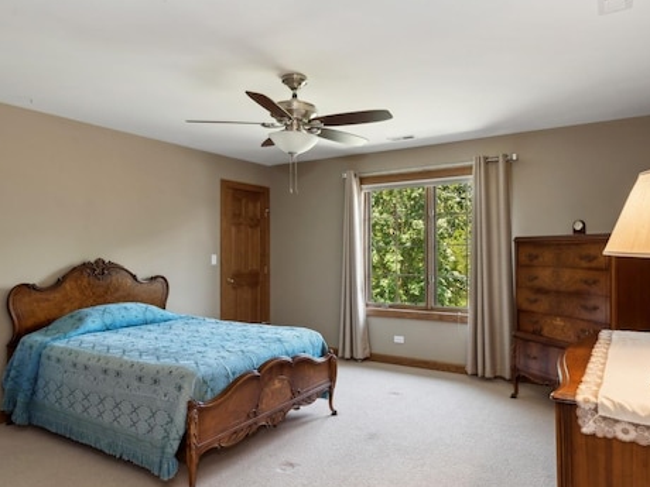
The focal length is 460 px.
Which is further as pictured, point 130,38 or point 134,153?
point 134,153

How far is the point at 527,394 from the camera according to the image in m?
4.14

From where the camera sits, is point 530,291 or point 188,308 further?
point 188,308

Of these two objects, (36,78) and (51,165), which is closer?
(36,78)

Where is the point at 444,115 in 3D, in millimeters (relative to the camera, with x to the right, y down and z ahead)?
(1033, -1103, 4017)

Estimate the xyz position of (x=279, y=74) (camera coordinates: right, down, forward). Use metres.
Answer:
(-0.30, -1.11, 3.10)

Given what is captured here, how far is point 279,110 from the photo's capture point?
113 inches

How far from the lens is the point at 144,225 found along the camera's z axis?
4765mm

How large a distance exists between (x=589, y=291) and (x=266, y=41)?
2894mm

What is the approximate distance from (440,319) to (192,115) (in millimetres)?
3235

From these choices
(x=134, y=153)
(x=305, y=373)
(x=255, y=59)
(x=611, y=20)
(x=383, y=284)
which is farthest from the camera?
(x=383, y=284)

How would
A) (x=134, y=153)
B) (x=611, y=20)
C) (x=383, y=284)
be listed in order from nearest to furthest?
(x=611, y=20), (x=134, y=153), (x=383, y=284)

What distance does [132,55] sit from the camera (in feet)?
9.40

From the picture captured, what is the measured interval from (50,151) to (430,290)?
3.92 meters

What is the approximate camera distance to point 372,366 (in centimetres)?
523

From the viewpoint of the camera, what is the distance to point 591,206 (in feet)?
13.8

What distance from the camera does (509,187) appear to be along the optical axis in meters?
4.64

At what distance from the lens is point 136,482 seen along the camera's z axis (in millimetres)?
2663

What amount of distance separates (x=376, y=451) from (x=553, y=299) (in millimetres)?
1937

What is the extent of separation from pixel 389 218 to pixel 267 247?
174 centimetres

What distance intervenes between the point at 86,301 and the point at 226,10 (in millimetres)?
2982

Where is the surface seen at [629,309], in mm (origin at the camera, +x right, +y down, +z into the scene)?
(2262, 495, 3363)

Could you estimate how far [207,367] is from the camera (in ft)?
8.98
